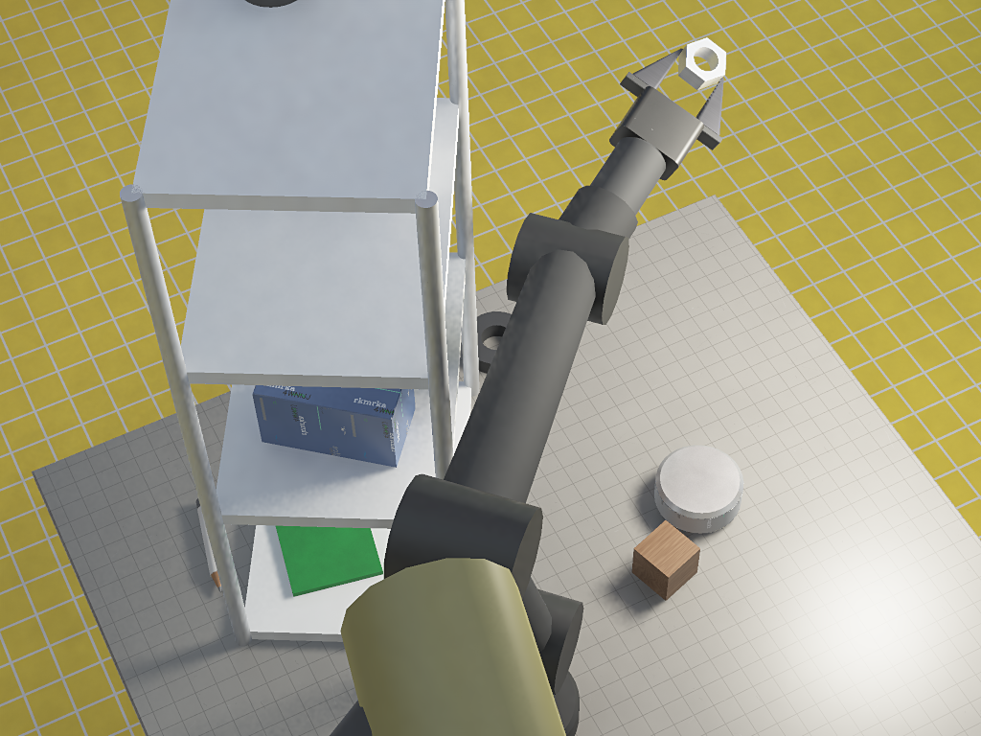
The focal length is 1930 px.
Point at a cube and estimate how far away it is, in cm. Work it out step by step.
Position in the image: (666, 560)
Edges: (644, 581), (687, 538)
Size in pixels = √((687 - 644)² + (581 - 538)²) = 61 px
True size ≈ 5.9 cm
Distance from the camera = focal length · true size / size in pixels = 1930 · 5.9 / 61 = 186.7 cm
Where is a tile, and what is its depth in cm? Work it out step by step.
Position in the image: (327, 557)
Edges: (285, 561), (372, 539)
Size in pixels = √((372 - 285)² + (561 - 539)²) = 90 px
True size ≈ 8.5 cm
Distance from the camera = focal length · true size / size in pixels = 1930 · 8.5 / 90 = 182.3 cm
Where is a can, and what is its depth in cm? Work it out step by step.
Position in the image: (698, 489)
Edges: (655, 484), (741, 494)
Size in pixels = √((741 - 655)² + (494 - 484)²) = 87 px
True size ≈ 8.2 cm
Distance from the camera = focal length · true size / size in pixels = 1930 · 8.2 / 87 = 181.9 cm
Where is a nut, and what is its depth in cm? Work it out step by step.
Position in the image: (704, 52)
Edges: (683, 49), (721, 78)
Size in pixels = √((721 - 683)² + (78 - 49)²) = 48 px
True size ≈ 4.3 cm
Distance from the camera = focal length · true size / size in pixels = 1930 · 4.3 / 48 = 172.9 cm
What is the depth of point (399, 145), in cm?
132.6
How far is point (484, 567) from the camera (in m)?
1.05
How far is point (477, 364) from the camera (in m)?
1.93
